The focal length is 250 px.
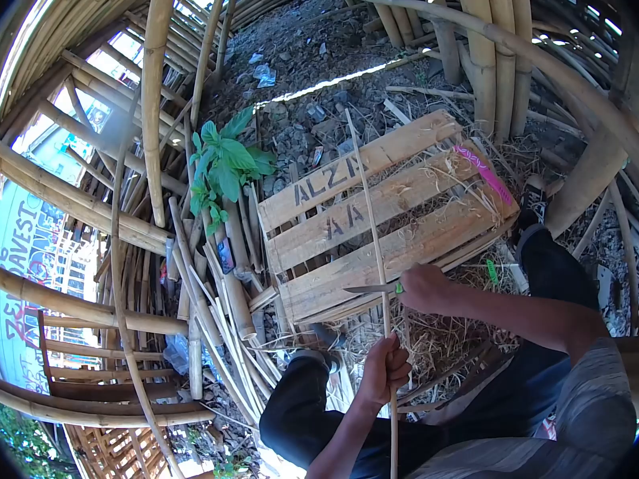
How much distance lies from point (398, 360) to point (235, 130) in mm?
1088

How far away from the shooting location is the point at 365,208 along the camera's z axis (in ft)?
1.82

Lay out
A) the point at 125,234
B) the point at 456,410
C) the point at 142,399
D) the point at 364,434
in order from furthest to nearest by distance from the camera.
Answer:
1. the point at 125,234
2. the point at 142,399
3. the point at 456,410
4. the point at 364,434

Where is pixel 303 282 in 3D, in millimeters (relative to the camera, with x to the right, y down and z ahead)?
(-38, 101, 571)

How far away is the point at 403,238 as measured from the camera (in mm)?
500

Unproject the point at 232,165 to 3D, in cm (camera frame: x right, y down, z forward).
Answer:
(-38.3, -32.5, 99.6)

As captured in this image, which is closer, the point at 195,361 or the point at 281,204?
the point at 281,204

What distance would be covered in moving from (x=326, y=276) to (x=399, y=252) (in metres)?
0.17

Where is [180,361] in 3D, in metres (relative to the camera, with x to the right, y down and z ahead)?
(-0.849, 0.750, 1.186)

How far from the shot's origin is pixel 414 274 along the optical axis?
0.39 m

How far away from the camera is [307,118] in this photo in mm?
1335

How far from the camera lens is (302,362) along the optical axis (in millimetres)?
654

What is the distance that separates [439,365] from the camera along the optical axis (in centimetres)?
67.7

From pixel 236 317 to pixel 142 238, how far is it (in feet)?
2.59

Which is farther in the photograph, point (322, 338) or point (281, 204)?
point (322, 338)

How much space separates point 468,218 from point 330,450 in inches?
20.79

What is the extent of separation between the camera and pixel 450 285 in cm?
35.9

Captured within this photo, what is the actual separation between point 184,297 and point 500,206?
1.34 metres

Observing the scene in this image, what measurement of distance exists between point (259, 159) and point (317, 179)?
1.975 feet

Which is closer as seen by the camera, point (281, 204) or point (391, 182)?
point (391, 182)

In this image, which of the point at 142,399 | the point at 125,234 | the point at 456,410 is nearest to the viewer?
the point at 456,410

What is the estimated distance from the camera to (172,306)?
4.474ft

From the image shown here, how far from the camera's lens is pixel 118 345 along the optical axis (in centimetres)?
96.7
